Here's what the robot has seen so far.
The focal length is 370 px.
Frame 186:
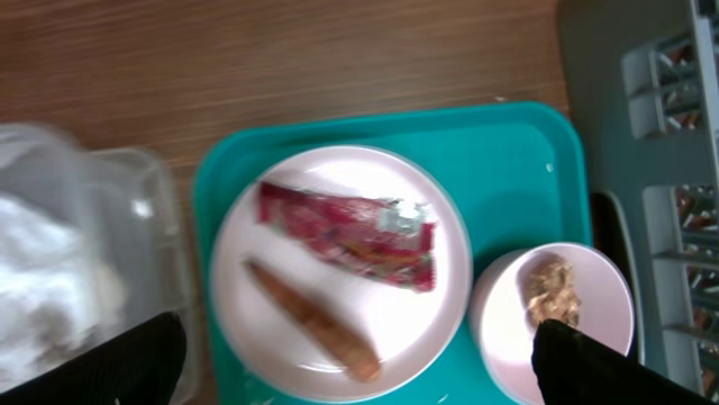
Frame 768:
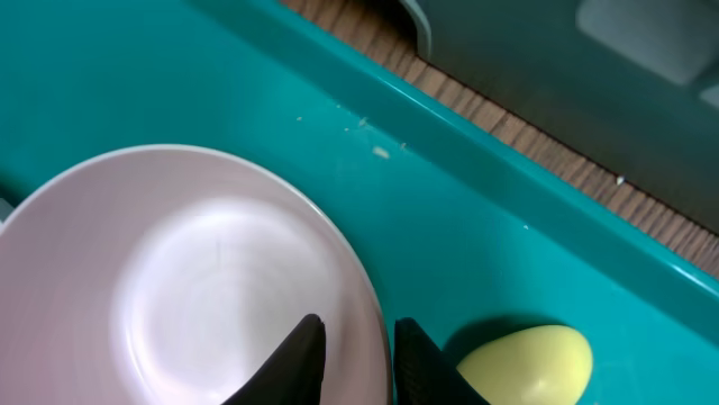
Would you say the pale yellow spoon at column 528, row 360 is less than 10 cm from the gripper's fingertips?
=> Yes.
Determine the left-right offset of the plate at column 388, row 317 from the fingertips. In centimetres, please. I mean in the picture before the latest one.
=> 2.1 cm right.
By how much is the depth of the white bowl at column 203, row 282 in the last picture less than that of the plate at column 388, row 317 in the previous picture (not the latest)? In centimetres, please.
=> 16.0 cm.
